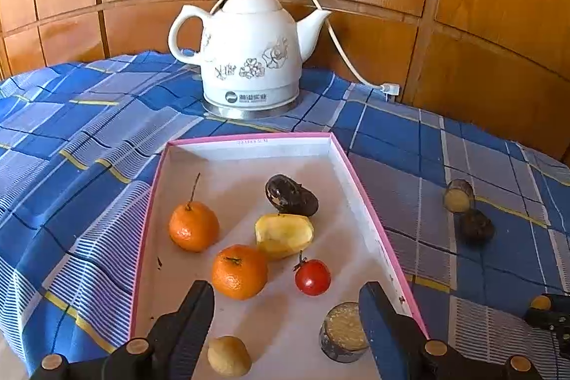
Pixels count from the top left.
As far as I can tell, the yellow cut fruit is 0.231m from the camera.
To fit around the red tomato, the fingers should spread 0.028m.
The red tomato and the kettle differ in depth, and the closer of them is the red tomato.
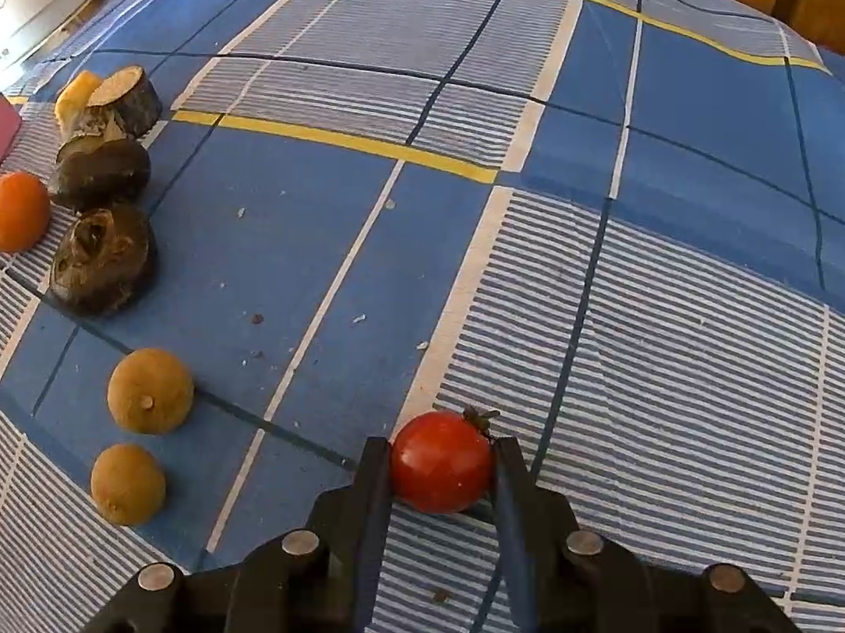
As far as I can tell, the small red tomato is 0.108m from the camera.
To fit around the small red tomato, the fingers should spread 0.024m.
